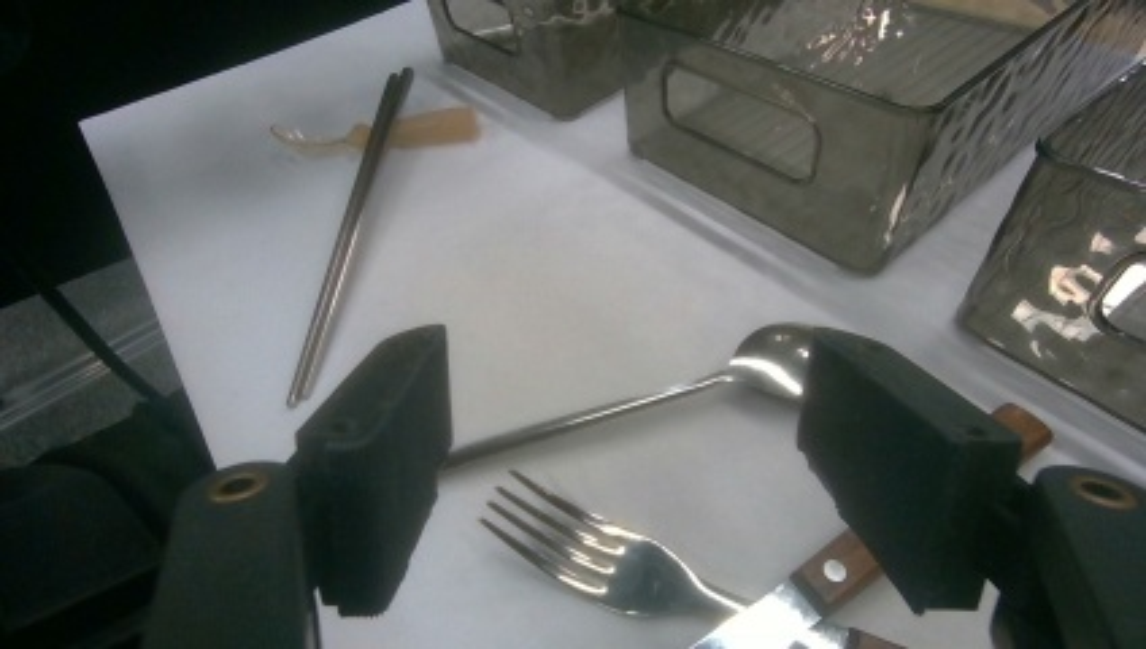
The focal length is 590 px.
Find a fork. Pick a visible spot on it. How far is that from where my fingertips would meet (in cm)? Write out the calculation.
Where the fingertips would meet: pixel (619, 359), depth ≈ 11.2 cm
Fork: pixel (595, 555), depth ≈ 18.1 cm
Ahead = object depth - fingertip depth = 18.1 - 11.2 = 6.9 cm
Right of the fingertips ≈ -0.2 cm
Down from the fingertips ≈ 6.4 cm
Distance = sqrt(ahead^2 + right^2 + down^2) = sqrt(6.9^2 + (-0.2)^2 + 6.4^2) = 9.4 cm
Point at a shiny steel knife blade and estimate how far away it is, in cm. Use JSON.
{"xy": [782, 623], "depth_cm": 15.6}
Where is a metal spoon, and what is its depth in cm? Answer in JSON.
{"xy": [766, 366], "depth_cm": 20.9}
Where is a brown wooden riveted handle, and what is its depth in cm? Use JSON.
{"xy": [836, 574], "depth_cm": 15.9}
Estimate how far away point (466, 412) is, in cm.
22.4
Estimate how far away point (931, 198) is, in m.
0.235
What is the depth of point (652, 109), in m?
0.288
